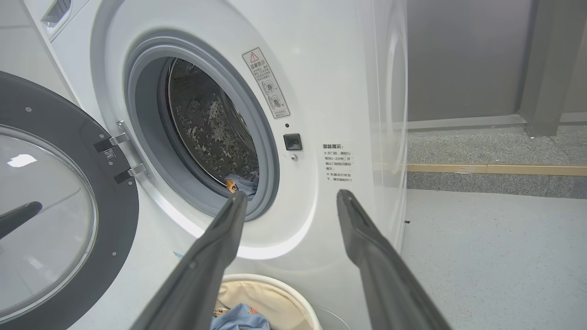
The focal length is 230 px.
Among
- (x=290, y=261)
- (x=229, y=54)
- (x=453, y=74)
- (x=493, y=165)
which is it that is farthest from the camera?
(x=453, y=74)

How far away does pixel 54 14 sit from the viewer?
38.2cm

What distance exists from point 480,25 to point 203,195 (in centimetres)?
109.3

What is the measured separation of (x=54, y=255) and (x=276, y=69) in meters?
0.475

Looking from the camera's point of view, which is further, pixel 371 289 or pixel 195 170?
pixel 195 170

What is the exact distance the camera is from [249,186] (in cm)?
48.0

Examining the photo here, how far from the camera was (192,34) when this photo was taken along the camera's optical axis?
0.281 meters

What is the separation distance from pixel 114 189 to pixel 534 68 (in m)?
1.319

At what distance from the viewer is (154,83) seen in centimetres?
41.9

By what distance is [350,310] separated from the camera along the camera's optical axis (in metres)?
0.372

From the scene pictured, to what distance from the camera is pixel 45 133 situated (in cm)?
36.6

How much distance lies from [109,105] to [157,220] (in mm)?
301

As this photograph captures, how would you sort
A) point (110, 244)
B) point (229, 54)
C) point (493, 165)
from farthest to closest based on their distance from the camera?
point (493, 165), point (110, 244), point (229, 54)

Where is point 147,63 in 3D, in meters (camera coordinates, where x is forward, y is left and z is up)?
(0.343, 0.223, 0.156)

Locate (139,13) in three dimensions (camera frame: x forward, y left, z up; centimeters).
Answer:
(30.3, 21.2, 20.8)

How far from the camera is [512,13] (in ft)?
2.399

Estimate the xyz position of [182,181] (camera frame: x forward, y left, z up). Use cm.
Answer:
(49.1, 24.0, -4.0)

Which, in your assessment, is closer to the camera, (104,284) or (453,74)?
(104,284)

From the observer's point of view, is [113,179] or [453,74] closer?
[113,179]

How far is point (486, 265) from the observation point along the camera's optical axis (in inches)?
22.23

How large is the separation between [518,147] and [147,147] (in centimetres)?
115.9

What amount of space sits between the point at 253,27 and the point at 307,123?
11.1 cm

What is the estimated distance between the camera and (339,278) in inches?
13.65
